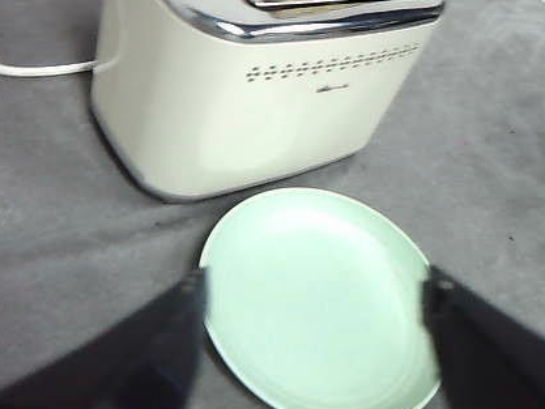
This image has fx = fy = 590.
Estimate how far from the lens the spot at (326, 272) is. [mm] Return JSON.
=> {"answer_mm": 482}
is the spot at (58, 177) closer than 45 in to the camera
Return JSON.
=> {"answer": true}
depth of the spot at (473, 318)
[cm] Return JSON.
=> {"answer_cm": 10.2}
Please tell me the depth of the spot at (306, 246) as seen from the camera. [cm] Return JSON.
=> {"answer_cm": 49.3}
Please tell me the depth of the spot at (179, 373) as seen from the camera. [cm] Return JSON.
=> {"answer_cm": 11.4}
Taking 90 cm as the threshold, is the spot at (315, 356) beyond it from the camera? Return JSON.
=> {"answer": false}
